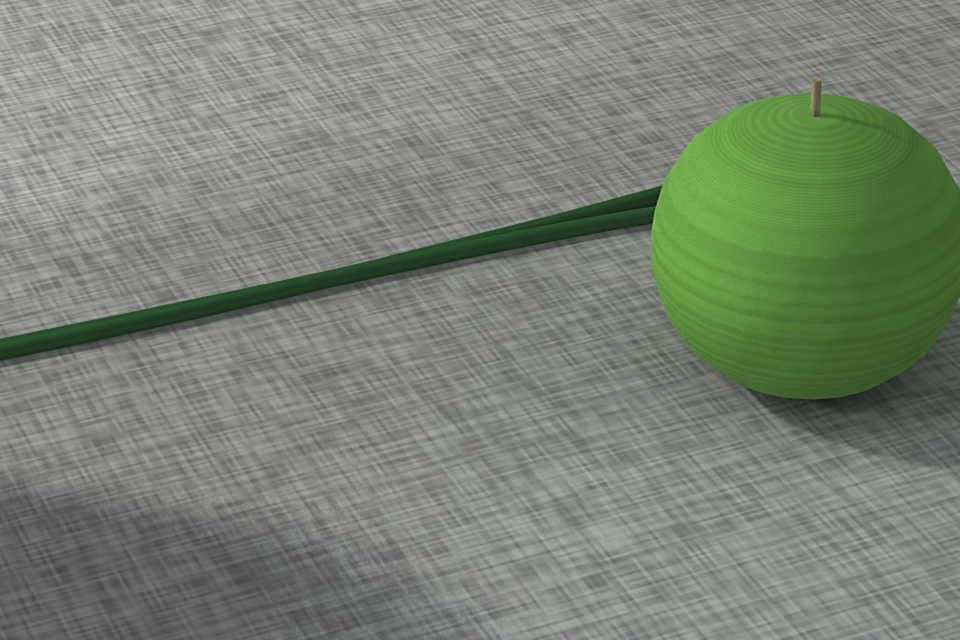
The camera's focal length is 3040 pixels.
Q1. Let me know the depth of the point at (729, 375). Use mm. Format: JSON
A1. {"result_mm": 790}

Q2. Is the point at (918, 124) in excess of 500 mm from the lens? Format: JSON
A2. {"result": true}

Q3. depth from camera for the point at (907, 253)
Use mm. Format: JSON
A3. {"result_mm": 763}

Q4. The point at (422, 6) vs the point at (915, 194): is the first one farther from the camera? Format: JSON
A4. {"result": true}

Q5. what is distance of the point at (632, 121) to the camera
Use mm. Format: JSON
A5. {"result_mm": 945}

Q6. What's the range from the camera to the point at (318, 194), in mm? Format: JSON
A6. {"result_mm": 907}

